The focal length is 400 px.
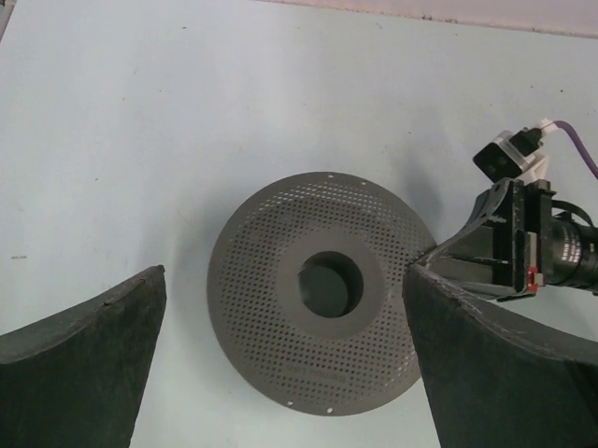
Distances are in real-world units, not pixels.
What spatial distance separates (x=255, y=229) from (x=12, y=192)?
0.263m

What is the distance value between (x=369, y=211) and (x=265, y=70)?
0.286 metres

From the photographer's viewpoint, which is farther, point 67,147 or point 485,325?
point 67,147

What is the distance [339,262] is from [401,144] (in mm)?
235

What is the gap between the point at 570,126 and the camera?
0.600 meters

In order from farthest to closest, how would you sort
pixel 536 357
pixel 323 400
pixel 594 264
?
1. pixel 594 264
2. pixel 323 400
3. pixel 536 357

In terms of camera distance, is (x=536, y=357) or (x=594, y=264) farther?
(x=594, y=264)

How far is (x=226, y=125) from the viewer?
0.491m

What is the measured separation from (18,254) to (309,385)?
300 millimetres

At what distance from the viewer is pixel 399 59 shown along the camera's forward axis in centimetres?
60.9

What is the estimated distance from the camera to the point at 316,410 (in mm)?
297

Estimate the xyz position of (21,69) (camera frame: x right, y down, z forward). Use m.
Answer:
(-0.339, -0.188, 0.477)

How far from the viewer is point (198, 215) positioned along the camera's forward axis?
427 millimetres

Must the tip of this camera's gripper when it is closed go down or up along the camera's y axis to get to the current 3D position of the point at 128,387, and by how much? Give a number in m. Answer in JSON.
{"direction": "down", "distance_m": 0.027}

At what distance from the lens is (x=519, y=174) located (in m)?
0.376

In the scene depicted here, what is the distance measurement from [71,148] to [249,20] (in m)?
0.324

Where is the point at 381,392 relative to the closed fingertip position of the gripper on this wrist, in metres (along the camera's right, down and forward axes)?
(0.069, 0.111, 0.162)

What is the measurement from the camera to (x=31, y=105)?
17.92 inches

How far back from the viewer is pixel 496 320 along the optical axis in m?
0.093

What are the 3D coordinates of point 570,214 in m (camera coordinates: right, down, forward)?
(0.239, -0.009, 0.357)

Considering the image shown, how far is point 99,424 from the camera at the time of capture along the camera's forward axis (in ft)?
0.310

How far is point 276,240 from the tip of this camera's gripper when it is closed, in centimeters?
20.2

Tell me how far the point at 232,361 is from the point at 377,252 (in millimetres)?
156

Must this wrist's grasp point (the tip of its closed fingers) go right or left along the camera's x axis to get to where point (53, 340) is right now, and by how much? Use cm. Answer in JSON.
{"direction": "left", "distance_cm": 4.4}

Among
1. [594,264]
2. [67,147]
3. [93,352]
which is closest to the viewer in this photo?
[93,352]

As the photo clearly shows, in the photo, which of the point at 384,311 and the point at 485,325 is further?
the point at 384,311

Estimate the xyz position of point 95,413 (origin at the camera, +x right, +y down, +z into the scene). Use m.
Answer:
(-0.048, 0.045, 0.093)
